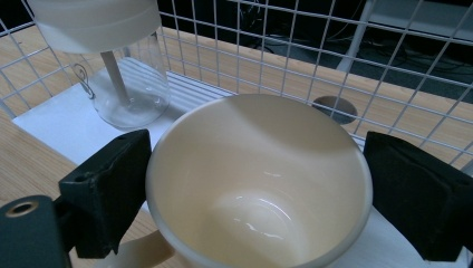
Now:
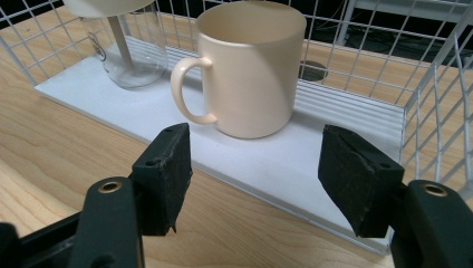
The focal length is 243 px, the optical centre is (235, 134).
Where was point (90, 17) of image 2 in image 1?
[73, 52]
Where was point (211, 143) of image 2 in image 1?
hidden
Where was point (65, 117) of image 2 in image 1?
[45, 160]
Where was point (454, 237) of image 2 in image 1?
on the gripper
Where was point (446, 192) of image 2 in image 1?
on the gripper
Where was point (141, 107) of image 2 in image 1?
hidden
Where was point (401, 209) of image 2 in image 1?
on the gripper
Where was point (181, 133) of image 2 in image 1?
on the gripper
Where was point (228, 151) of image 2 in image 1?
hidden
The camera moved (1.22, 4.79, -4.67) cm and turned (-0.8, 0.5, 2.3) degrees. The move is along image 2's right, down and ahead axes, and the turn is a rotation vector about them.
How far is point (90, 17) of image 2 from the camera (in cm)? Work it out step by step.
Match in image 1: (73, 52)
Lens distortion: small
Corrected for the turn = (73, 52) rotated by (0.8, -0.5, -2.3) degrees = (66, 54)
Parallax in y = 54 - 17 = 37 px
Pixels from centre = 54 - 134 = -80 px
Depth = (focal length × move down - pixels from centre × move ahead) / parallax = (243 × 4.79 - (-80) × (-4.67)) / 37 = (1163.97 - 373.6) / 37 = 790.37 / 37 = 21.4 cm
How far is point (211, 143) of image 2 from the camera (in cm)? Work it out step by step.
Match in image 1: hidden, so can't triangulate
Depth by eye ≈ 21.9 cm
